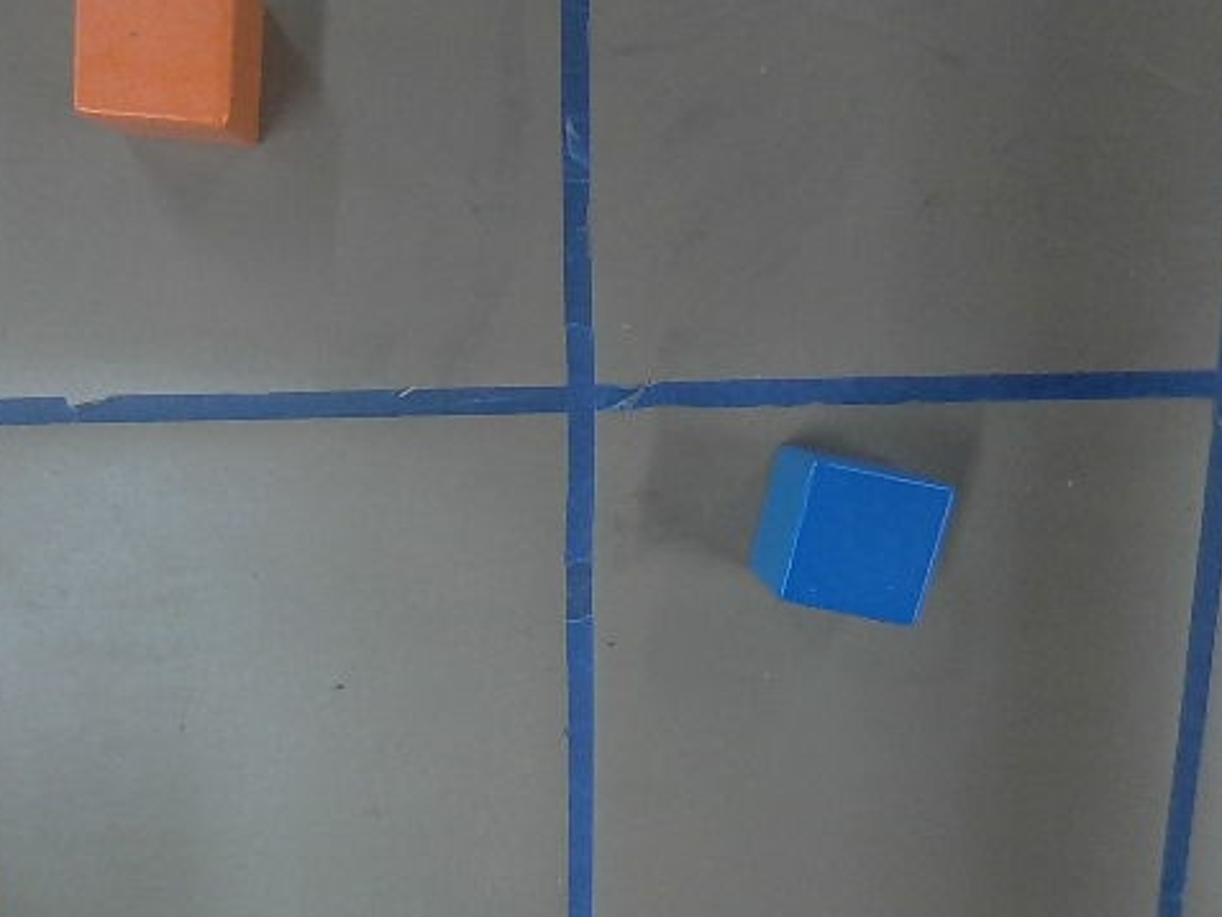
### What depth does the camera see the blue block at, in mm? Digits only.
395

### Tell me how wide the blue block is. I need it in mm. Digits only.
62

